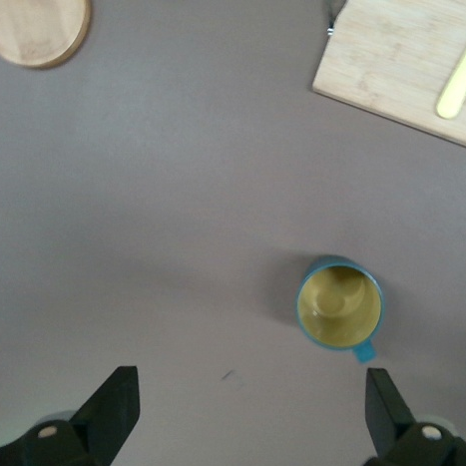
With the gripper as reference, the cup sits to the right.
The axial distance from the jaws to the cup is 282 mm.
